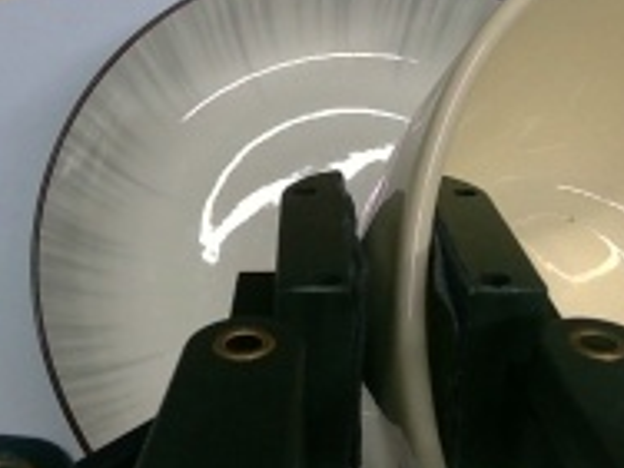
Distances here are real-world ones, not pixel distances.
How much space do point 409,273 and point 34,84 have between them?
0.555ft

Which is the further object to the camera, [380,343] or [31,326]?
[31,326]

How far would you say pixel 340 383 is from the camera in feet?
0.263

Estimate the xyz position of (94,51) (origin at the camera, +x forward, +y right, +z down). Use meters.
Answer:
(0.227, -0.067, -0.056)

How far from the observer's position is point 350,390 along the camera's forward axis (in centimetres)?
8.1

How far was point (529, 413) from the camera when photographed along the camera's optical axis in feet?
0.251

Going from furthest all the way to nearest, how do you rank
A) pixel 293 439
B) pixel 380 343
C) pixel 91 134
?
pixel 91 134 → pixel 380 343 → pixel 293 439

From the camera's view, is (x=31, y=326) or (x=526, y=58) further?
(x=31, y=326)

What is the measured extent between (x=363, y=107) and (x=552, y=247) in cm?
9.2

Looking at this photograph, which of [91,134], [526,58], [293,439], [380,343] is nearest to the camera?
[293,439]

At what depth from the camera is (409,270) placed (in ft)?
0.294

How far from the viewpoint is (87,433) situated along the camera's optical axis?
16.4cm

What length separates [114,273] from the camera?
190mm

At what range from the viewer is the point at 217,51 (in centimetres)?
21.1

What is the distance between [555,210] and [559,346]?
81 mm

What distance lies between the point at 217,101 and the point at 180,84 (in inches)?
0.49

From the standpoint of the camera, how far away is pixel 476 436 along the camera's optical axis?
0.081 m

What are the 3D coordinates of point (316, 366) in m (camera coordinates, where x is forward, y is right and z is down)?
(0.080, 0.001, 0.015)

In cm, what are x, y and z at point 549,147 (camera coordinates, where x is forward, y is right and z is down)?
(13.7, 4.5, -1.6)

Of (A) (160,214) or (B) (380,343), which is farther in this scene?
(A) (160,214)

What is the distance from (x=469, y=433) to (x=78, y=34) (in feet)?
0.632

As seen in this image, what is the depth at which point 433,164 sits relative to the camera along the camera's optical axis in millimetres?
91

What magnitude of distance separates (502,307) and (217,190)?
14.4 centimetres
